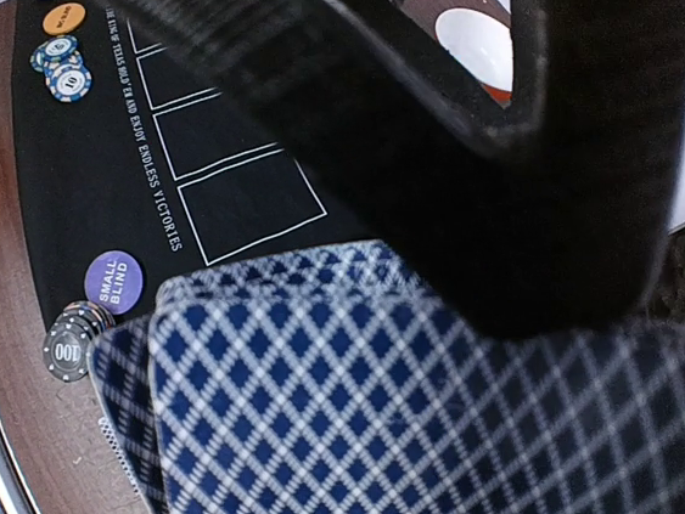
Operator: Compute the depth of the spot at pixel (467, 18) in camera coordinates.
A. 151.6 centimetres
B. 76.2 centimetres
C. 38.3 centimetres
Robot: C. 38.3 centimetres
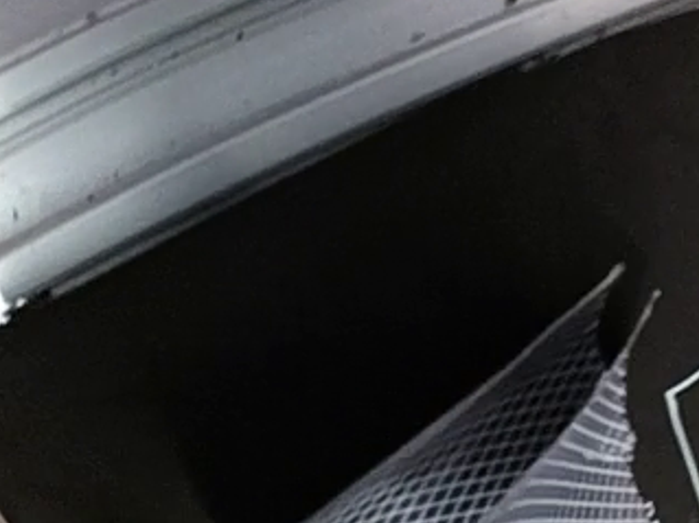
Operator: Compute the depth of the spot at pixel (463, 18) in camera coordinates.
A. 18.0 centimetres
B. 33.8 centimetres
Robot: A. 18.0 centimetres
